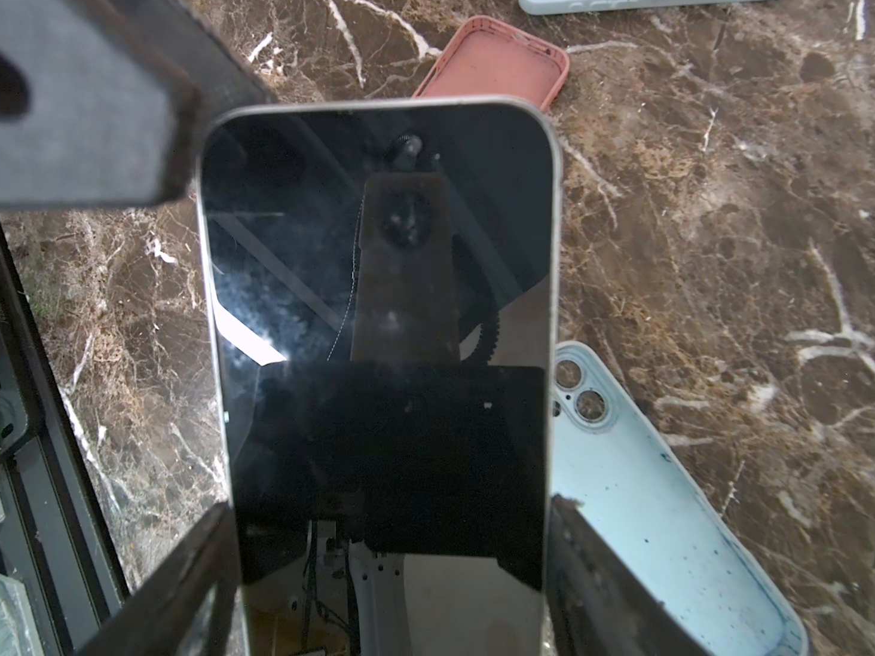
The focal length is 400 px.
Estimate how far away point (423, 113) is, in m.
0.075
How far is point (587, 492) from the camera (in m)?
0.197
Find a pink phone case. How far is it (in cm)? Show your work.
Location: (494, 60)
Edges: (441, 55), (568, 68)
Span in pixels = √((568 - 441)² + (68 - 55)²) = 128 px
Physical span ≈ 7.9 cm
Depth = focal length · physical span / span in pixels = 400 · 7.9 / 128 = 24.7 cm
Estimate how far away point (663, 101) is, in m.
0.229
